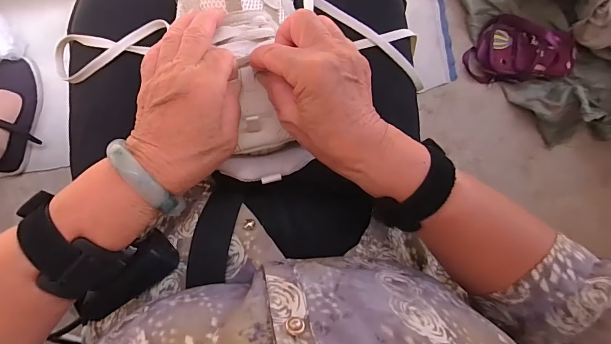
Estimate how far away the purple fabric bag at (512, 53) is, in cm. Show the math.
Edges: (463, 54), (576, 49)
Real size: about 25.5 cm
Size in the image = sqrt((576 - 463)^2 + (54 - 49)^2) = 113 px
Focal length: about 370 px
Depth = focal length * real size / size in the image = 370 * 25.5 / 113 = 83.5 cm
